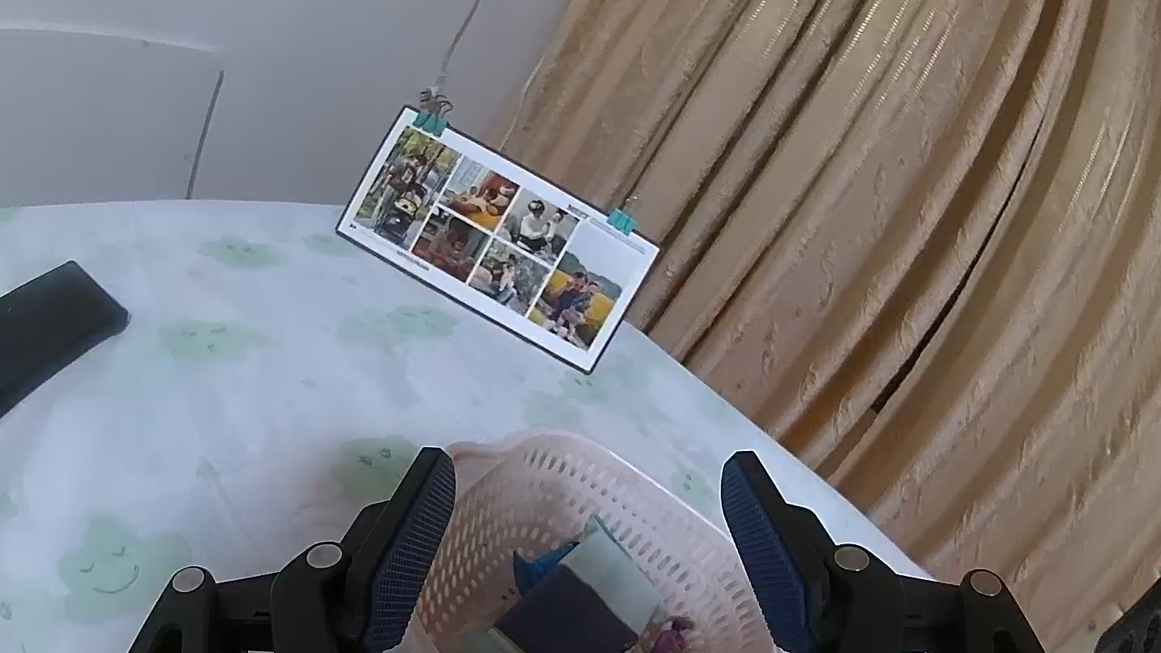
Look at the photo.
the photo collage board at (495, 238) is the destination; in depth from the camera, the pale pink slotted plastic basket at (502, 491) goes farther
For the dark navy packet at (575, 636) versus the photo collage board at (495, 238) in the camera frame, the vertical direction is down.
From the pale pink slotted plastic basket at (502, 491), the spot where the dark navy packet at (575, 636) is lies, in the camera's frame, 1 inch right, 2 inches down and 2 inches back.
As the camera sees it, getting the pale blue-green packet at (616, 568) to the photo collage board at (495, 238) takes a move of 4 inches left, 8 inches up and 9 inches forward.
